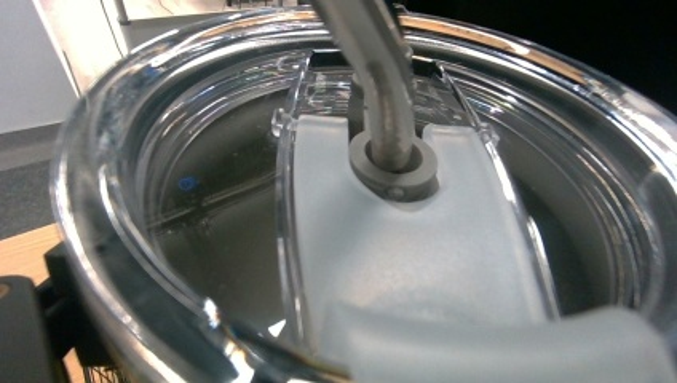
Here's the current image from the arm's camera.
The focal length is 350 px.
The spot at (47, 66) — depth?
It's about 132.3cm away.
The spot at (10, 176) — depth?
It's about 128.8cm away.
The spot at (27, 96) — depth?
It's about 133.9cm away.
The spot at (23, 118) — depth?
It's about 137.0cm away.
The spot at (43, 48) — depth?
It's about 128.6cm away.
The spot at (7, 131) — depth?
It's about 135.3cm away.
